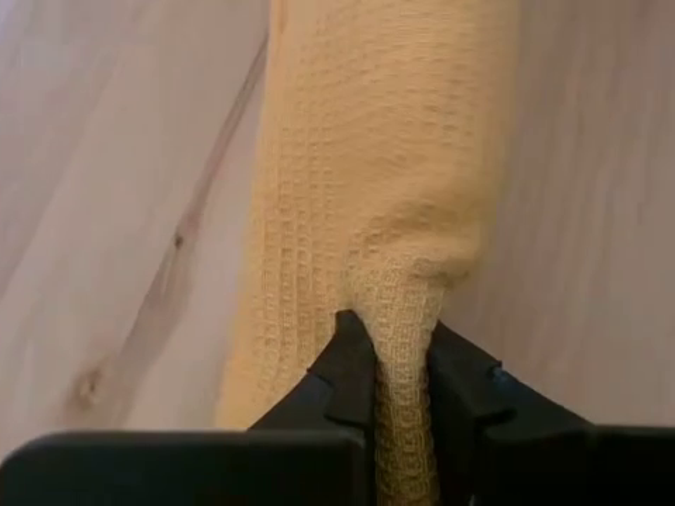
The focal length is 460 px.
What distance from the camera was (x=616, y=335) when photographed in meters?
0.152

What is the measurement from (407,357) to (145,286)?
108 mm

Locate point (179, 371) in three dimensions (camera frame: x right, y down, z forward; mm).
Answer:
(-53, 40, 152)

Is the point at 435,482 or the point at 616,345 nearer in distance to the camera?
the point at 435,482

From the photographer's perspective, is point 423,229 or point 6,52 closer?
point 423,229

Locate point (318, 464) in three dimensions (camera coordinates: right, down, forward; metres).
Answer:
(-0.002, 0.017, 0.035)

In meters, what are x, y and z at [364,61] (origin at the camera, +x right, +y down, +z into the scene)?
(0.006, -0.042, 0.100)

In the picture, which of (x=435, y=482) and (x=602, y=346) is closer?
(x=435, y=482)

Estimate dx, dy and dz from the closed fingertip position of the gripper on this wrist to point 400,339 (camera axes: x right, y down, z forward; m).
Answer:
(0.000, -0.004, -0.024)

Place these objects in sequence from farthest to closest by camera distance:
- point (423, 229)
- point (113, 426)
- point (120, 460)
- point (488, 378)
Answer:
1. point (113, 426)
2. point (423, 229)
3. point (488, 378)
4. point (120, 460)

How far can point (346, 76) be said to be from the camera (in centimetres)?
10.1

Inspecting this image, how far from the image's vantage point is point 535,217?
15.9 centimetres

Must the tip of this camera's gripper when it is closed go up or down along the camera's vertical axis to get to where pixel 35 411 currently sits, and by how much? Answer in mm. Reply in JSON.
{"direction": "down", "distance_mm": 32}

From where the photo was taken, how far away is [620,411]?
14.8cm

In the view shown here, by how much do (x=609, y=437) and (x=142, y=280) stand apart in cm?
15.1

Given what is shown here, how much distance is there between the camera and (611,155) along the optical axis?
0.162m

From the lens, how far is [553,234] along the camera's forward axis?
15.8cm

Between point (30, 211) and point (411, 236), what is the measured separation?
14.2 centimetres

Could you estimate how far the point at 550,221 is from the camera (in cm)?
15.8

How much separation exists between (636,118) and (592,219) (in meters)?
0.042

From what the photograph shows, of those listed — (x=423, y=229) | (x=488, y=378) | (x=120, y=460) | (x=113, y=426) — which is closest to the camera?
(x=120, y=460)

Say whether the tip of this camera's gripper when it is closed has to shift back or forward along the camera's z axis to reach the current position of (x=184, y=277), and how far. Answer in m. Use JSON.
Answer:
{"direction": "forward", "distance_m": 0.048}

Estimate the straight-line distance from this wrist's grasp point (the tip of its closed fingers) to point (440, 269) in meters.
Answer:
0.028

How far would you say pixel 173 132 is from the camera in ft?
0.543

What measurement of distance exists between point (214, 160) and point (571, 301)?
0.134 meters

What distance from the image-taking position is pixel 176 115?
167 millimetres

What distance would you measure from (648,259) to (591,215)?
24 mm
